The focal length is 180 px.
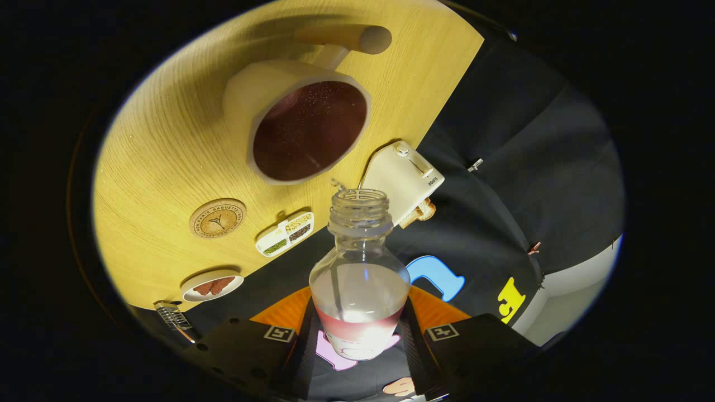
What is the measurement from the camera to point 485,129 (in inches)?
29.60

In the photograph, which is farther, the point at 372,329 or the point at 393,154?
the point at 393,154

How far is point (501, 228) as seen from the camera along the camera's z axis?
82.5 cm

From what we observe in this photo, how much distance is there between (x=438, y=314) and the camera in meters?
0.085

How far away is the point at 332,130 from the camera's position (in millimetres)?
109

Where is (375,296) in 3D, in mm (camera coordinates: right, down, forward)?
(7, 53, 87)

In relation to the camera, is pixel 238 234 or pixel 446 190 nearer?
pixel 238 234

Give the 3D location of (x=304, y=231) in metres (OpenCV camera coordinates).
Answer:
(-0.151, 0.069, 0.461)

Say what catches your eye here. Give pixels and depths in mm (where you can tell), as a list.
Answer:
- metal utensil (173,318)
- white toaster (405,178): 373 mm
- white dish (212,286)
- wooden table (162,167)
- round cork coaster (217,218): 193 mm
- white cup (301,120)

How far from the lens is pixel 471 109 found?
73.5 centimetres

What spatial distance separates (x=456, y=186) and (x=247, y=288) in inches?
43.12

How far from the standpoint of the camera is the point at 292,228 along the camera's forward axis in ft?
1.283

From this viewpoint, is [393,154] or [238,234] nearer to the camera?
[238,234]

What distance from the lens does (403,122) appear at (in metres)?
0.358

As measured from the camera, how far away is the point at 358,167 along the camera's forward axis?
1.364 ft

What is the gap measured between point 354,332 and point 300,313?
1.44 inches

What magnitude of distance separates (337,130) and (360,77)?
13.1 centimetres
